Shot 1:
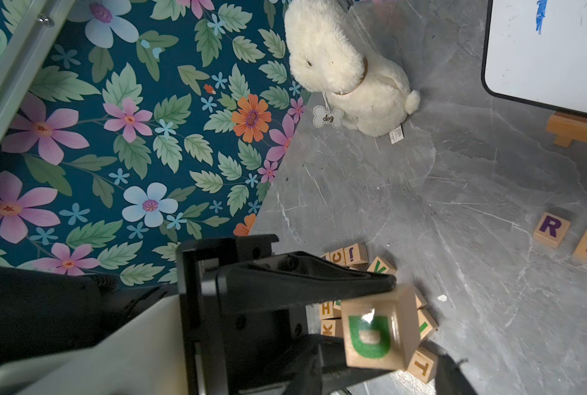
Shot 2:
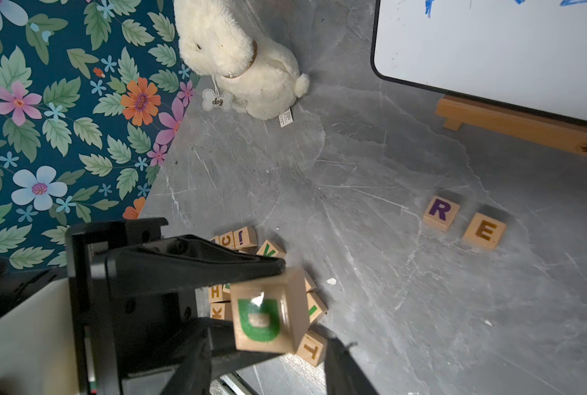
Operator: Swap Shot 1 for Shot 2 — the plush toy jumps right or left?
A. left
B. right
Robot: A. left
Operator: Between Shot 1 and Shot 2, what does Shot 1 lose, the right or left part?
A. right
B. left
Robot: A. right
